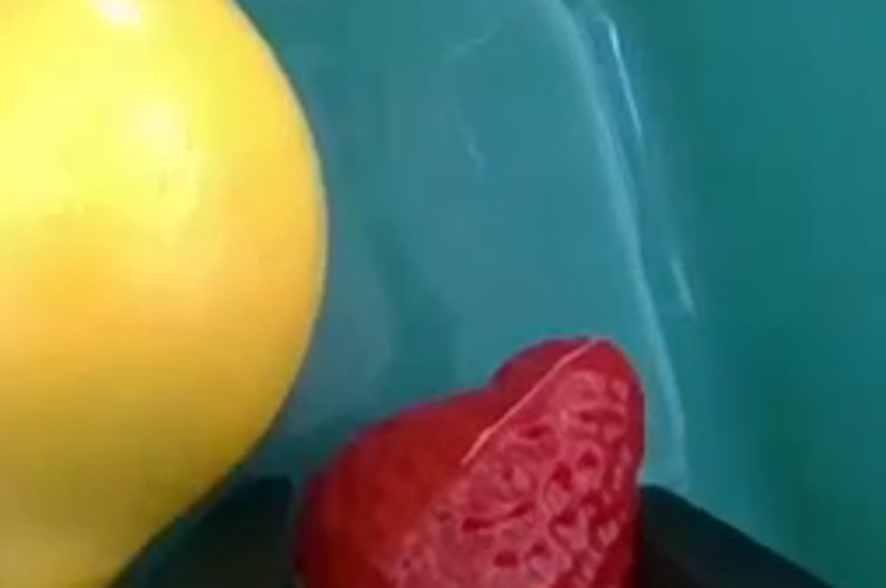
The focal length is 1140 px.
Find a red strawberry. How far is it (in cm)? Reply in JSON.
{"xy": [478, 544], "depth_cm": 9.1}
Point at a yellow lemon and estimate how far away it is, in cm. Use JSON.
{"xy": [47, 218], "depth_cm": 7.5}
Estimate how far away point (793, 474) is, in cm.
12.2
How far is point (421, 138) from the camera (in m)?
0.119
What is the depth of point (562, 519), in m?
0.094
